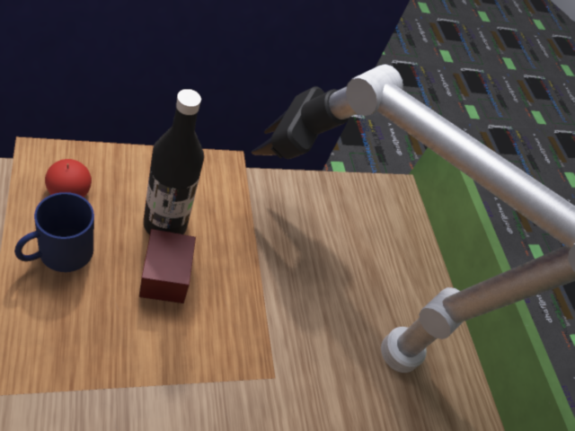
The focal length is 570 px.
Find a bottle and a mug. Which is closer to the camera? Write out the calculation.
Bottle: pixel (174, 170), depth ≈ 82.5 cm
Mug: pixel (61, 223), depth ≈ 91.8 cm
Comparison: 82.5 < 91.8
Closer to the camera: bottle
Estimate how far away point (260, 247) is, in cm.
102.2
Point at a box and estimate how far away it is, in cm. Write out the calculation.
Location: (167, 267)
Opposite edges: (162, 300), (173, 232)
Span in the image = √((173 − 162)² + (300 − 232)²) = 69 px
Physical span ≈ 10.7 cm
Depth = focal length × physical span ÷ span in the image = 570 × 10.7 ÷ 69 = 88.4 cm
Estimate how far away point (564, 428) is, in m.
0.828
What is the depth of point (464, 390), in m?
0.970
